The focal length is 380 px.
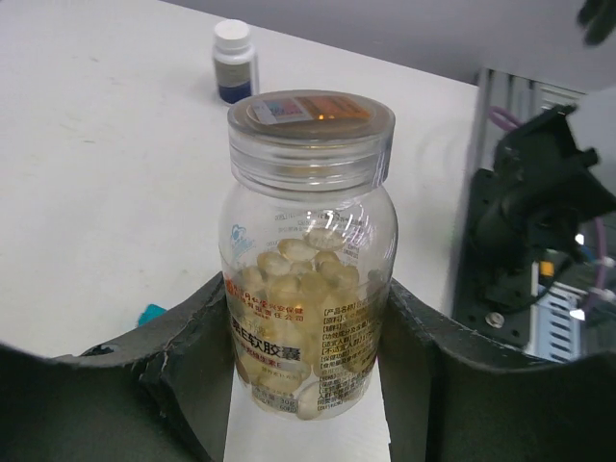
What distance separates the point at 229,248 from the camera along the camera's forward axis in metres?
0.10

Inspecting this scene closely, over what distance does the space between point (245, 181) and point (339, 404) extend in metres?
0.08

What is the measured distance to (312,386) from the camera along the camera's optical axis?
113 millimetres

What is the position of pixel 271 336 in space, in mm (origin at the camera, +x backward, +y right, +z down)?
(-103, -10, 28)

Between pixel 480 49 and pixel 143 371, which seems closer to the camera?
pixel 143 371

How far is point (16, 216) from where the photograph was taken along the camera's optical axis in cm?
36.9

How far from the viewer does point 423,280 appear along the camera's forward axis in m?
0.36

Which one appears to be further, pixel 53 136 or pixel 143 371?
pixel 53 136

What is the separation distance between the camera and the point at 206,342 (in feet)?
0.32

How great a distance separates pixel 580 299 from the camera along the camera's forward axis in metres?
0.37

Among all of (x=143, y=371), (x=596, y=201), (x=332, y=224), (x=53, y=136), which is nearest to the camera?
(x=143, y=371)

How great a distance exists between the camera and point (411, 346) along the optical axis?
9.1 centimetres

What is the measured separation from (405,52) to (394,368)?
574 millimetres

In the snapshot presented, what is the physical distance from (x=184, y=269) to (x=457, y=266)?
265 mm

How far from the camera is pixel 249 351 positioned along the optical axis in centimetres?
11.1

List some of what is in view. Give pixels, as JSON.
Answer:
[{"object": "clear pill bottle", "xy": [308, 241]}, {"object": "blue band", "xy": [234, 93]}]

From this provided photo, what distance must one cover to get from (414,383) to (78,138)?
466mm

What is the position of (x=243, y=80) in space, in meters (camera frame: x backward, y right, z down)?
(-0.438, -0.075, -0.180)
